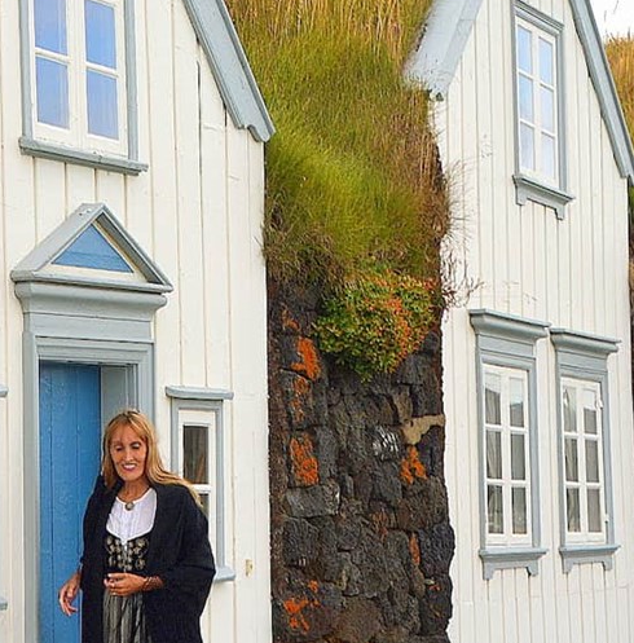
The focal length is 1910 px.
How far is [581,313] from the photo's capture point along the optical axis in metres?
15.1

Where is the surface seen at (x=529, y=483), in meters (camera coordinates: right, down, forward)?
(1.55, 1.18, 14.00)

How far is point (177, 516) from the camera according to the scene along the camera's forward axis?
8.53m

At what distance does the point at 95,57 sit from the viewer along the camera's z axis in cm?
953

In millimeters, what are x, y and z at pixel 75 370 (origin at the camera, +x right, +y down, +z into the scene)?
(-1194, 243, 9461)

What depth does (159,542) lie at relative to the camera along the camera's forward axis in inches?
334

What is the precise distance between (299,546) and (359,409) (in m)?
1.02

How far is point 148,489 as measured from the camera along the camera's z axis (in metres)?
8.62

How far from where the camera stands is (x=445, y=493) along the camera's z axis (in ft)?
40.2

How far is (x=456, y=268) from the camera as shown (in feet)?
42.5

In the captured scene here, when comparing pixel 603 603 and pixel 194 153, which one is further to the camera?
pixel 603 603

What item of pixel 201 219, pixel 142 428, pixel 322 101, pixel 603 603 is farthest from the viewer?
pixel 603 603

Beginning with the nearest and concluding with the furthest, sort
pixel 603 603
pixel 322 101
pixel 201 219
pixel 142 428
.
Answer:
pixel 142 428 → pixel 201 219 → pixel 322 101 → pixel 603 603

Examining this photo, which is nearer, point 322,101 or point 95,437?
point 95,437

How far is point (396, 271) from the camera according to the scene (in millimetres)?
11554

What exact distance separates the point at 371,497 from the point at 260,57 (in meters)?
3.19

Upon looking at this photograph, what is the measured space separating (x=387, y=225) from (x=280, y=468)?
1.89 m

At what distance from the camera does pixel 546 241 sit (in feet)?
47.7

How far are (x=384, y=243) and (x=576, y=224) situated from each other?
3.92 meters

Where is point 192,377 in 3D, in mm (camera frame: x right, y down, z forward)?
(-652, 290, 9989)

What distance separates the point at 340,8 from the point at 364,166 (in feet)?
6.87

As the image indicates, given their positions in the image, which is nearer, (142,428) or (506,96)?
(142,428)

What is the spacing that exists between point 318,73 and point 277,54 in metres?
0.38
